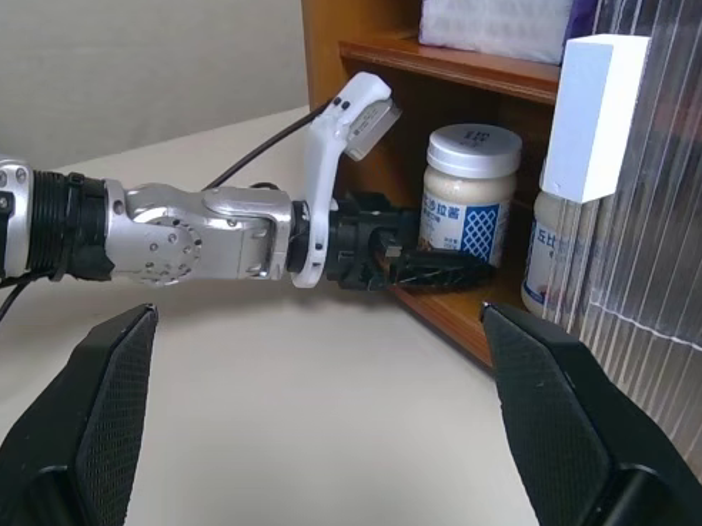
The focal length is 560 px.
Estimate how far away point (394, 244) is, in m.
0.34
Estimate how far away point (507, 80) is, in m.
0.26
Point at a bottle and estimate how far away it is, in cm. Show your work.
Location: (472, 158)
Edges: (459, 249), (478, 125)
Span in pixels = sqrt((478 - 459)^2 + (249 - 125)^2) = 125 px
Real span ≈ 7.7 cm
Depth = focal length * real span / span in pixels = 560 * 7.7 / 125 = 34.5 cm
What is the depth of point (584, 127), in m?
0.20
